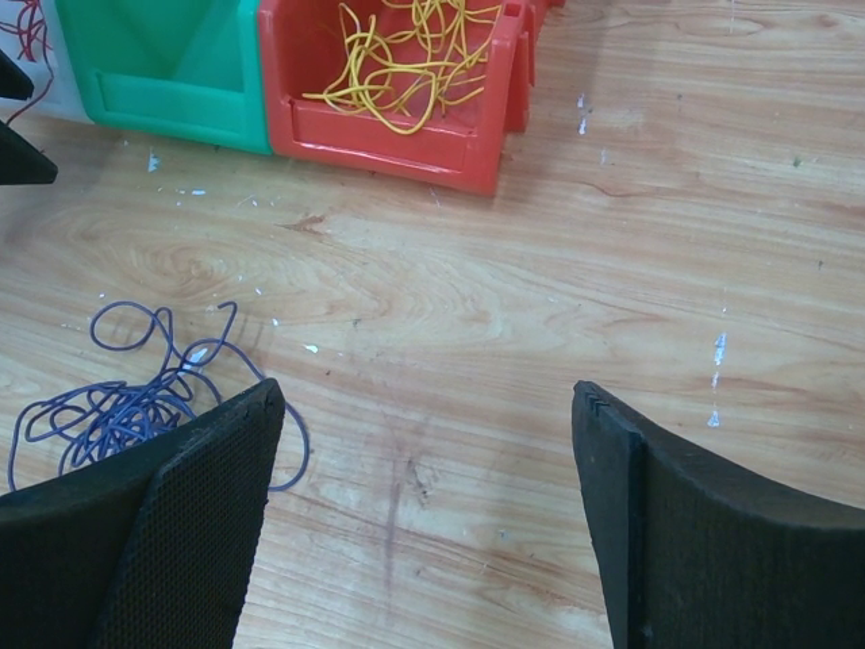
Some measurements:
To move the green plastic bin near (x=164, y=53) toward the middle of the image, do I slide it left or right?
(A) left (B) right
(B)
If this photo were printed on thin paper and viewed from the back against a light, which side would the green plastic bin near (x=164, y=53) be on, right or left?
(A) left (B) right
(B)
